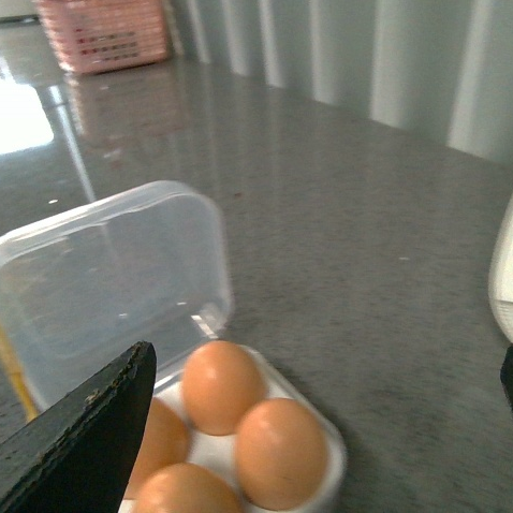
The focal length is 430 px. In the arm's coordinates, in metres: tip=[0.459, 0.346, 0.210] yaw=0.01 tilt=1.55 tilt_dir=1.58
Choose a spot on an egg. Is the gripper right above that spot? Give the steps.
Egg: pixel (280, 449)
Spot straight below the gripper: below the image
Gap right in the image ≈ -0.016 m
Gap up in the image ≈ 0.034 m
Image right, in the arm's axes = (cos(yaw), sin(yaw)) = (cos(0.01), sin(0.01)) = (1.000, 0.010)
Image up, in the arm's axes = (-sin(yaw), cos(yaw)) = (-0.010, 1.000)
Move = gap right × image right + gap up × image up = -0.016 × (1.000, 0.010) + 0.034 × (-0.010, 1.000) = (-0.016, 0.034) m
Goal = tip + move = (0.459, 0.346) + (-0.016, 0.034) = (0.443, 0.380) m
Distance to move = √((-0.016)² + 0.034²) = 0.038 m
Lined up (within 0.02 m)? 0.038 ≥ 0.02, so no
